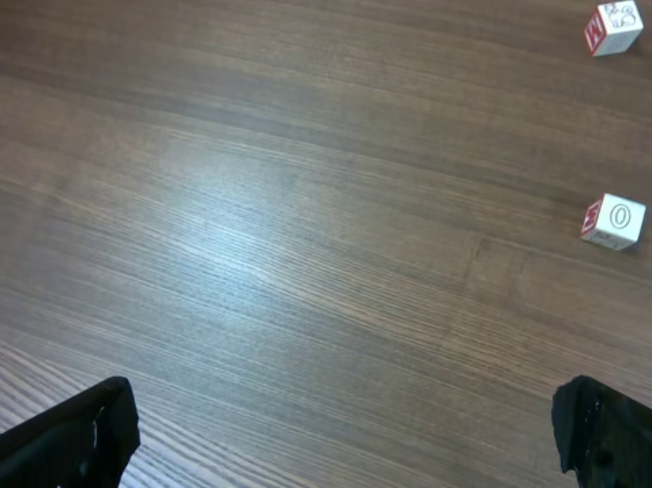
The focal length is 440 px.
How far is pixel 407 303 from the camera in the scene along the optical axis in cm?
34.6

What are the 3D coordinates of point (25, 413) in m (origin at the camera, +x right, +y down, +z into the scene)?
(-0.241, 0.137, 0.366)

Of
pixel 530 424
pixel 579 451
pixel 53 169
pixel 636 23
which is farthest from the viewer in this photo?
pixel 53 169

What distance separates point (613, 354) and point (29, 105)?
572 millimetres

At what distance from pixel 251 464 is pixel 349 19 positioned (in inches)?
15.94

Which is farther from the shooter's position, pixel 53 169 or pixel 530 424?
pixel 53 169

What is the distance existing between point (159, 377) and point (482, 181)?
1.011ft

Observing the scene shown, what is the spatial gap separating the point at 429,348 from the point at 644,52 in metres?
0.330

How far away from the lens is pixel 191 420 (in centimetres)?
34.5

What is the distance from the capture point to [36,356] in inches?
14.88

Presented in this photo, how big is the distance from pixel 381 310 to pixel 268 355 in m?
0.096

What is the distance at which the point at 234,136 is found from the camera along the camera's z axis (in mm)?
411

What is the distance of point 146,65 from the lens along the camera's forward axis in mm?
448

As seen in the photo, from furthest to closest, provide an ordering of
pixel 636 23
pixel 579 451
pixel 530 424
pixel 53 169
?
pixel 53 169 > pixel 636 23 > pixel 530 424 > pixel 579 451

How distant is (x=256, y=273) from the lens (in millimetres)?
371

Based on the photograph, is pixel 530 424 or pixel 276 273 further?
pixel 276 273

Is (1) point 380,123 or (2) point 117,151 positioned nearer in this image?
(1) point 380,123

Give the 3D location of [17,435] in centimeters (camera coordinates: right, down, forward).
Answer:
(-4.7, 3.0, 7.0)

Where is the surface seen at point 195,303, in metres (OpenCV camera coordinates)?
(-0.107, 0.049, 0.371)

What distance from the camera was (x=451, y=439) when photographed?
31.4cm

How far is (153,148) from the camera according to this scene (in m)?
0.419

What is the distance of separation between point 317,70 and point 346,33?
0.160 feet

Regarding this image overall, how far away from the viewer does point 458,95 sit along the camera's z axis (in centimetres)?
39.1
